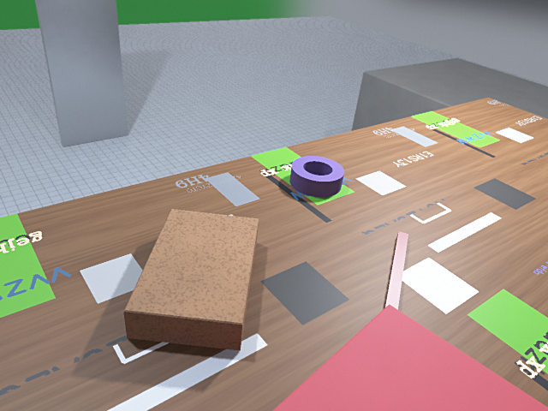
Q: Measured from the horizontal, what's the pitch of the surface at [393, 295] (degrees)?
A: 0
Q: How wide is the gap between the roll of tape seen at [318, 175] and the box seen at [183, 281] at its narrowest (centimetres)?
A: 10
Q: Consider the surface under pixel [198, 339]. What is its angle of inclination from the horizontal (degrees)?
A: 90
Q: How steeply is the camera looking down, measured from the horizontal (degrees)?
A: 33
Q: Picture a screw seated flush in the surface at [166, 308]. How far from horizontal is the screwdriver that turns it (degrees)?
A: 90
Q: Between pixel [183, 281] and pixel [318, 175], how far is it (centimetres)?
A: 21
